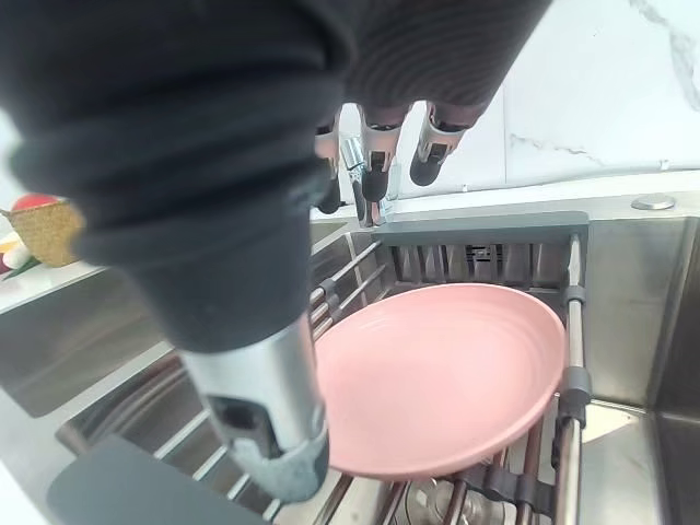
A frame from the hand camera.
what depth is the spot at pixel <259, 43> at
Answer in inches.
1.8 in

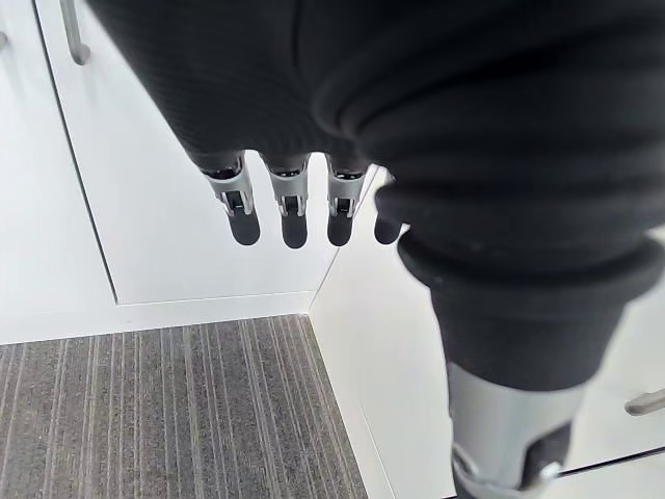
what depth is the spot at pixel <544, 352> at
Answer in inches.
2.5 in

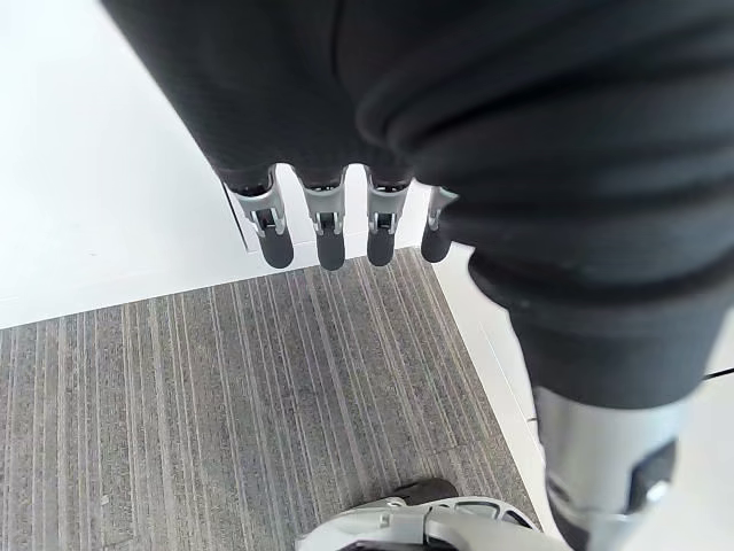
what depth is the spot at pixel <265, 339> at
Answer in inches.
27.9 in

